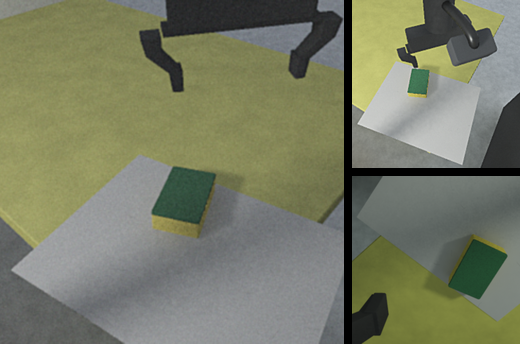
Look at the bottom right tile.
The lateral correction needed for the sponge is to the right.
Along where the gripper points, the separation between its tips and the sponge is 20.9 cm.
